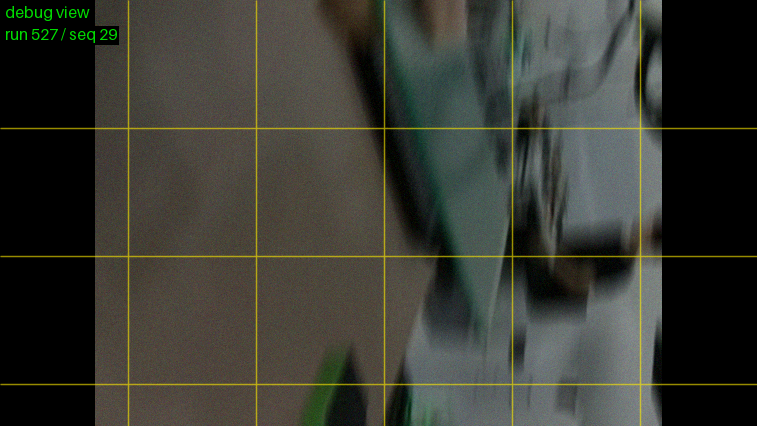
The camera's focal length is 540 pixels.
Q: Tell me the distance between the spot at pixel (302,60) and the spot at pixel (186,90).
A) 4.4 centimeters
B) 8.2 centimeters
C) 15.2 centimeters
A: C) 15.2 centimeters
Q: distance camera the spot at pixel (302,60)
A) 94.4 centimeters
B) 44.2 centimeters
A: B) 44.2 centimeters
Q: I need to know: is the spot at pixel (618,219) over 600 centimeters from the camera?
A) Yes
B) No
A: B) No
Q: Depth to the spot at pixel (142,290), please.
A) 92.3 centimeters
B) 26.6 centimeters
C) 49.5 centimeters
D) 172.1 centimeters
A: B) 26.6 centimeters
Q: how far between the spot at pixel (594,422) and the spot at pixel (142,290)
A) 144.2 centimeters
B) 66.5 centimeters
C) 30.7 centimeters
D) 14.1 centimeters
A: B) 66.5 centimeters
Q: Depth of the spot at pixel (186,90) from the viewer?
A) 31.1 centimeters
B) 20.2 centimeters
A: A) 31.1 centimeters
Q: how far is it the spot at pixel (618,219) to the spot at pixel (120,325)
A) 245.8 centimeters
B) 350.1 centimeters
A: A) 245.8 centimeters
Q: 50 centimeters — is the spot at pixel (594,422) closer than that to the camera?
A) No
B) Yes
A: A) No
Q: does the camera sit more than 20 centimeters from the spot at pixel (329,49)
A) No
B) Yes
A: B) Yes
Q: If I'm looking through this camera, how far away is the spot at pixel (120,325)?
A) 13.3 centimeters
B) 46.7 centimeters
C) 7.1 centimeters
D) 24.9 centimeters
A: D) 24.9 centimeters
